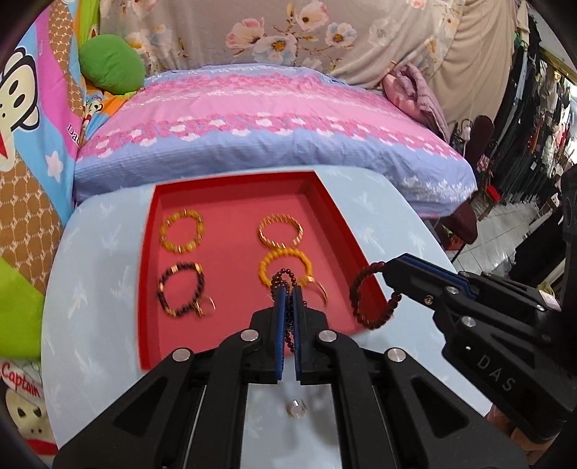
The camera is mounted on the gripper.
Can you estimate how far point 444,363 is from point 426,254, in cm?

18.4

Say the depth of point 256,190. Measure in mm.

331

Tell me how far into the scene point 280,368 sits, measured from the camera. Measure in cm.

6.8

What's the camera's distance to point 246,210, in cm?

32.3

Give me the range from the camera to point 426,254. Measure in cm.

32.2

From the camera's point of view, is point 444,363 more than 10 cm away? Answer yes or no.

Yes.

